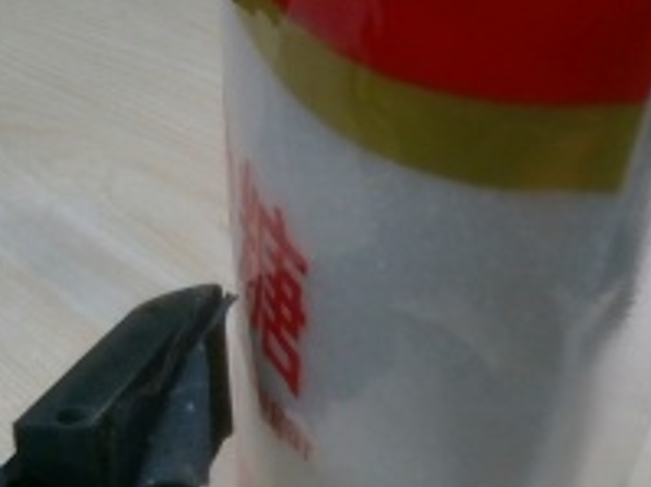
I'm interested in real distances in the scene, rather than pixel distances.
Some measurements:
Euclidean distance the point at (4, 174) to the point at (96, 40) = 167 mm.
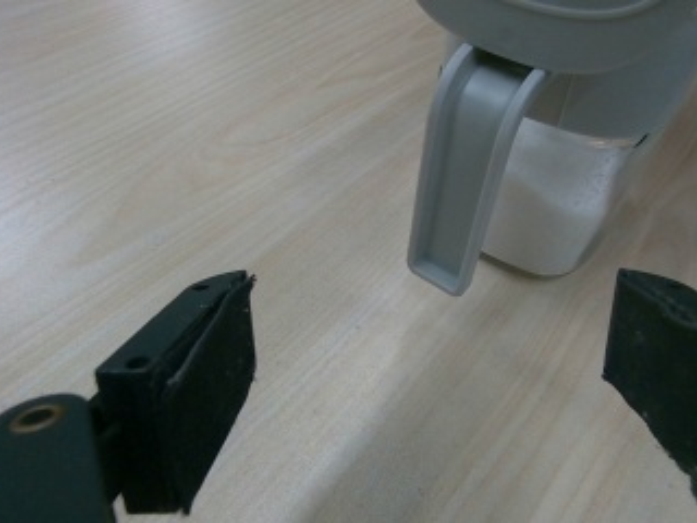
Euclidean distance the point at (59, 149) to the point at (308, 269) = 149 mm.
